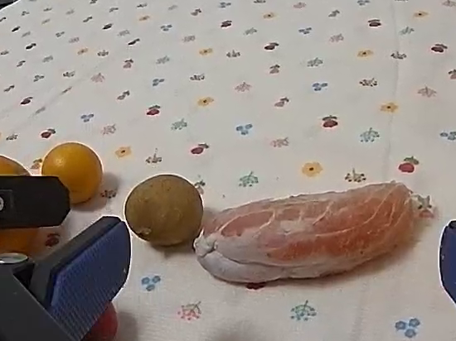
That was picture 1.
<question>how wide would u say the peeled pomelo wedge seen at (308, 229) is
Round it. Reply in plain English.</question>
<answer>The true width of the peeled pomelo wedge seen at (308, 229) is 3 centimetres.</answer>
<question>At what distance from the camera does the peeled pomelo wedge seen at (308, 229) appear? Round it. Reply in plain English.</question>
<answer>The camera is separated from the peeled pomelo wedge seen at (308, 229) by 18 centimetres.</answer>
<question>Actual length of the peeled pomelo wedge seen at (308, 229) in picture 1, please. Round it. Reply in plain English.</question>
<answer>A ruler laid along the peeled pomelo wedge seen at (308, 229) in picture 1 would read about 7 centimetres.</answer>
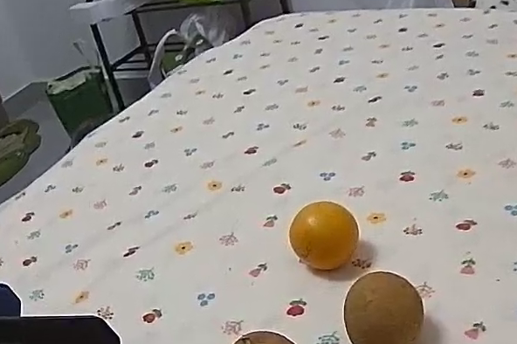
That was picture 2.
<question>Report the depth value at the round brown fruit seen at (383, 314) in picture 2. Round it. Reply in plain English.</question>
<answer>The estimated depth of the round brown fruit seen at (383, 314) in picture 2 from the camera is 19 centimetres.</answer>
